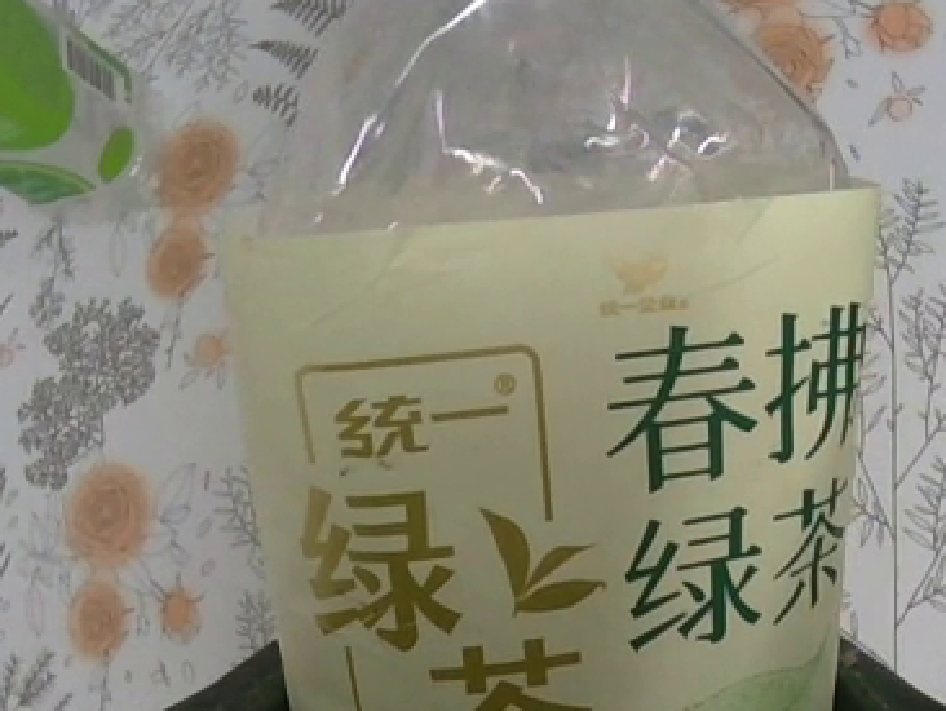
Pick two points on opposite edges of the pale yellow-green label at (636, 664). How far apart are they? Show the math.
Actual size ≈ 5.5 cm
Endpoints: (293, 692), (834, 648)
Size in pixels = √((834 - 293)² + (692 - 648)²) = 543 px
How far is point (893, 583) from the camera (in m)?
0.317
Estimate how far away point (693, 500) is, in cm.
8.9
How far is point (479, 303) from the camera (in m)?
0.080
